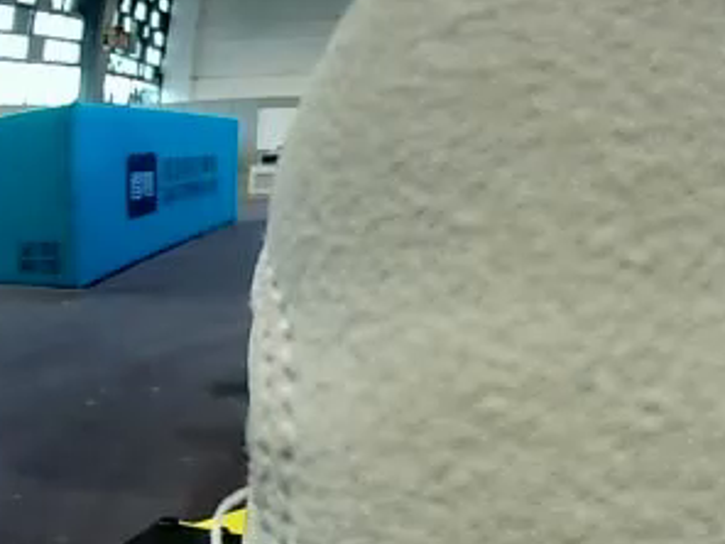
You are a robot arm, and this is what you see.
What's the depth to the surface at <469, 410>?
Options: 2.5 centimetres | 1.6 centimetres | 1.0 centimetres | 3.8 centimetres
3.8 centimetres
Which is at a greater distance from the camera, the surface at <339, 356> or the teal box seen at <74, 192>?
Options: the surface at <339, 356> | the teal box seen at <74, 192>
the teal box seen at <74, 192>
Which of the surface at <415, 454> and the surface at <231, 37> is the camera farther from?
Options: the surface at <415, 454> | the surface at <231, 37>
the surface at <231, 37>
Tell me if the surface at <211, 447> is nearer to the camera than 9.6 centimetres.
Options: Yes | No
No
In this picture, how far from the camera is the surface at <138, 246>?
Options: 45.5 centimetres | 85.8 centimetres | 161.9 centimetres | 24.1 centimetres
45.5 centimetres
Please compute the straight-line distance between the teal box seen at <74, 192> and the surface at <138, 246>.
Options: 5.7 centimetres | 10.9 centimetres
10.9 centimetres
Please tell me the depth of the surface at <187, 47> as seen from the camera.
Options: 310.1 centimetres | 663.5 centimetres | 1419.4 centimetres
663.5 centimetres
